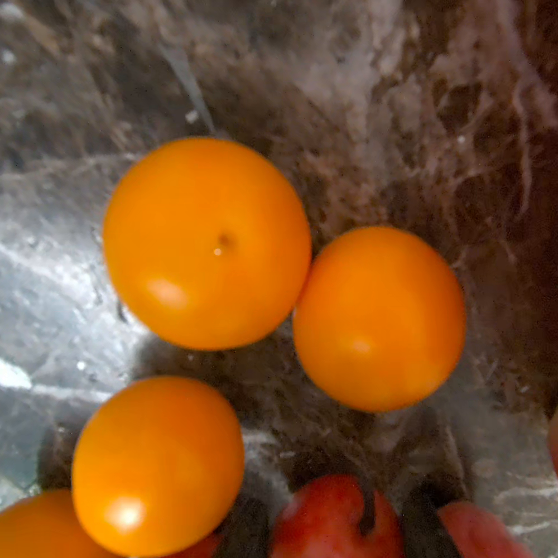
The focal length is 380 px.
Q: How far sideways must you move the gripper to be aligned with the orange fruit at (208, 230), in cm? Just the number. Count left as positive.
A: 2
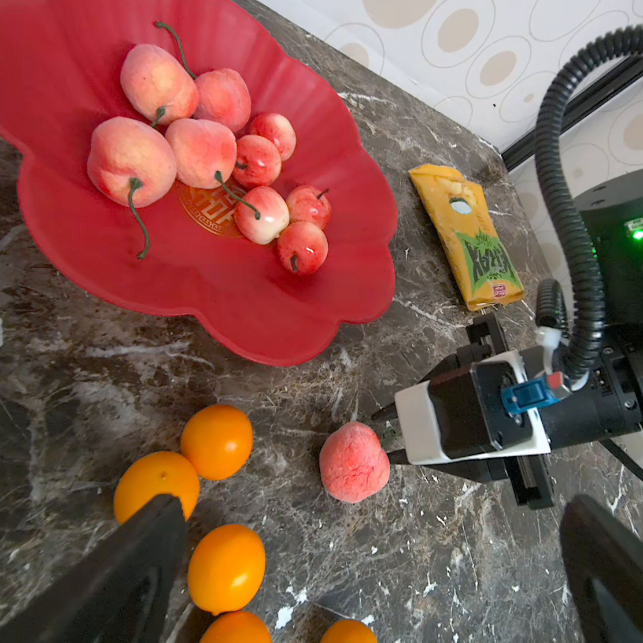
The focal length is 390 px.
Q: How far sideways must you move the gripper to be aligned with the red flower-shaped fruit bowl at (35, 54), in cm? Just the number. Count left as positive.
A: 16
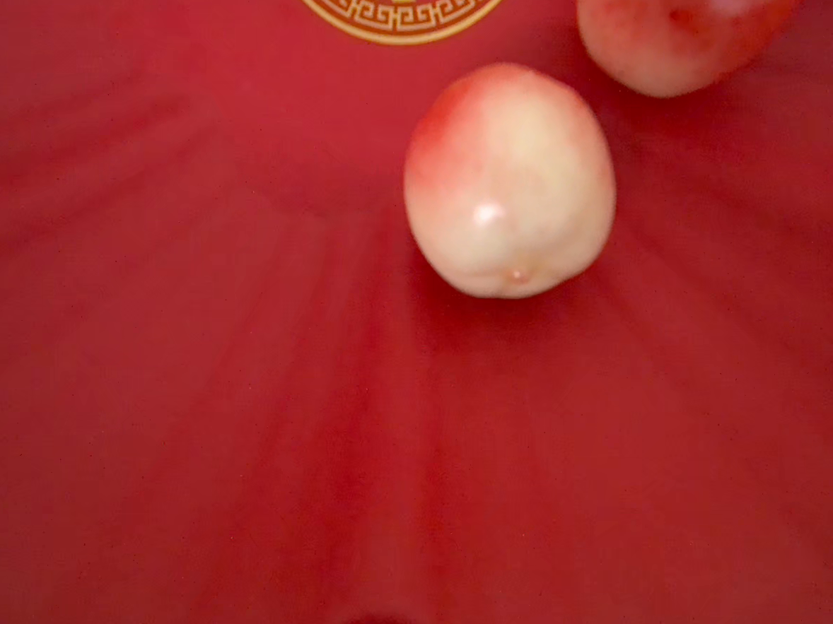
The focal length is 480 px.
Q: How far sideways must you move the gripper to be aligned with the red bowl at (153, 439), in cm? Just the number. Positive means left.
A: 4
